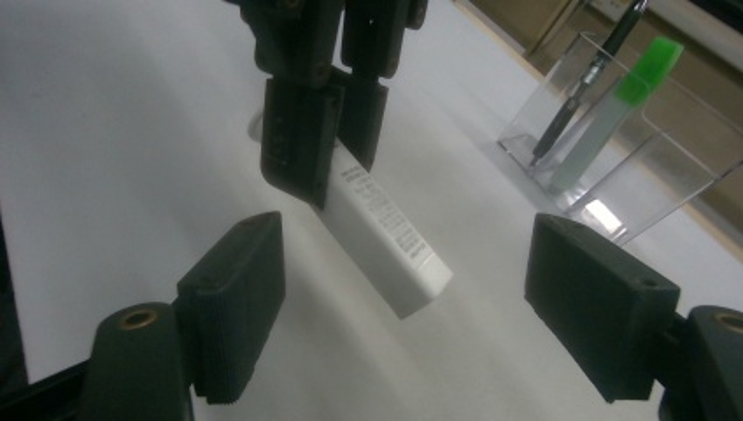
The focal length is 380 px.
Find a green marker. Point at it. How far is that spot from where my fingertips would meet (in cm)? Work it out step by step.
Where the fingertips would meet: at (400, 233), depth ≈ 11.2 cm
Green marker: at (649, 74), depth ≈ 24.1 cm
Ahead = object depth - fingertip depth = 24.1 - 11.2 = 12.9 cm
Right of the fingertips ≈ 16.9 cm
Down from the fingertips ≈ -9.3 cm
Straight-line distance = √(ahead² + right² + down²) = √(12.9² + 16.9² + (-9.3)²) = 23.2 cm
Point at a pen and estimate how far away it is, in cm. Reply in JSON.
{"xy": [596, 65], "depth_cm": 25.6}
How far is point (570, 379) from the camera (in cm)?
19.9
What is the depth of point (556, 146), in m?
0.291
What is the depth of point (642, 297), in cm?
6.6
